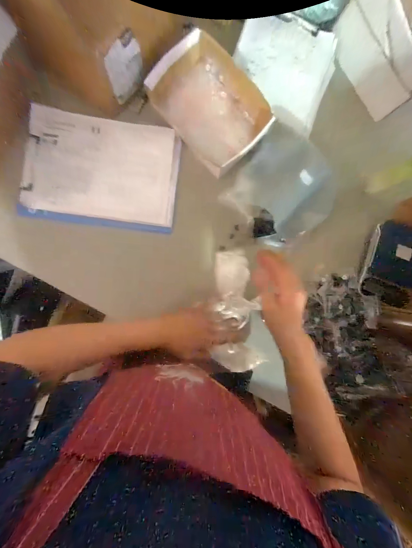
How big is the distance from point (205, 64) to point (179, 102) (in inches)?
3.31

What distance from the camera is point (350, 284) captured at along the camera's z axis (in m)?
0.521

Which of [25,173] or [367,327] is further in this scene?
[367,327]

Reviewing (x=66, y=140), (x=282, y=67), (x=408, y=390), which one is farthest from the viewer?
(x=282, y=67)

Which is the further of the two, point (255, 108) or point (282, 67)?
point (282, 67)

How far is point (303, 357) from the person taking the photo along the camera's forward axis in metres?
0.357

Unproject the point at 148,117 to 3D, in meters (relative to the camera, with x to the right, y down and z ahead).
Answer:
(-0.125, -0.340, 0.480)

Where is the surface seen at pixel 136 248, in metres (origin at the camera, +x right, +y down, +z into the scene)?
(-0.157, -0.057, 0.501)

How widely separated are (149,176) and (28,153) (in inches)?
9.24

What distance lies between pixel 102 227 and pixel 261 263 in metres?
0.364

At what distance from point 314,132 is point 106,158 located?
0.599m

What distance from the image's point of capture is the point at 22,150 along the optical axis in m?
0.433

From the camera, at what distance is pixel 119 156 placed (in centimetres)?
48.8

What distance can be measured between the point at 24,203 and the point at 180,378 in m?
0.453

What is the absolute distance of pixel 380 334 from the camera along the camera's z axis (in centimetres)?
49.3

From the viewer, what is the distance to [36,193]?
17.80 inches

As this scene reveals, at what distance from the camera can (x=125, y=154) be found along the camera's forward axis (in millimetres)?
487

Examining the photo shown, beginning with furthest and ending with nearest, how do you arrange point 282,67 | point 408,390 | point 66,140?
1. point 282,67
2. point 66,140
3. point 408,390

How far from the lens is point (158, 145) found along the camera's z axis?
47.4 cm

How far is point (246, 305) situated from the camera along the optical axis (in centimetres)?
46.2

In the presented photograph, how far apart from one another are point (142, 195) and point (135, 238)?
9.7 centimetres

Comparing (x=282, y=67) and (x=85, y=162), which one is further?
(x=282, y=67)

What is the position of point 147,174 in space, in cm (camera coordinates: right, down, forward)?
(-13.1, -22.1, 49.0)
